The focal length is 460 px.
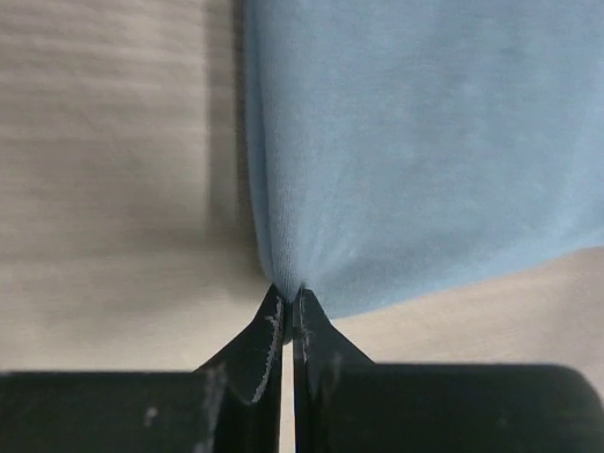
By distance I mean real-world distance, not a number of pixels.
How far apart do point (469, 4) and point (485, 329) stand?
163 mm

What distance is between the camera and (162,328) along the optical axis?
14.9cm

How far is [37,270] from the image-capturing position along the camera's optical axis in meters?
0.124

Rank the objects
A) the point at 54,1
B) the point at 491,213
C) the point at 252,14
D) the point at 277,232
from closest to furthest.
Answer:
the point at 54,1
the point at 252,14
the point at 277,232
the point at 491,213

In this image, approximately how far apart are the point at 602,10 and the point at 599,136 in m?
0.056

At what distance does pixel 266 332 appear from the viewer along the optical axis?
4.04 inches

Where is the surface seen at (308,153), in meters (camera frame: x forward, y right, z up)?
(0.145, 0.002, 0.023)

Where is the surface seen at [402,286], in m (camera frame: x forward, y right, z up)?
(0.187, 0.041, -0.025)

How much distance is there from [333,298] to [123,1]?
0.380ft

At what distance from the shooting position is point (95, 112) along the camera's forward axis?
117 mm

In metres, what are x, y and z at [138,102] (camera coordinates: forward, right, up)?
(0.121, -0.043, 0.033)

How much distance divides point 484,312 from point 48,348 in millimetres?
198

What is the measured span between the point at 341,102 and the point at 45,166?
0.087 meters

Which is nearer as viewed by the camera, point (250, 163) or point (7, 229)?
point (7, 229)

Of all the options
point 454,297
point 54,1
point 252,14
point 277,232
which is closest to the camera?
point 54,1

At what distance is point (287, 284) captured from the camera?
155 millimetres

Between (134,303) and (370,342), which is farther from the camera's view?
(370,342)

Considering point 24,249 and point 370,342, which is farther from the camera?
point 370,342

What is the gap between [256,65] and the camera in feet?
0.429

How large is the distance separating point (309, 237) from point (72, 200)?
7.3cm

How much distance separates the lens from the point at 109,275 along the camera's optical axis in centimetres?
13.4

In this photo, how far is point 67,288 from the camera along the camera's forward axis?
130 mm

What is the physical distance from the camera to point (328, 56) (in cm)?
13.7
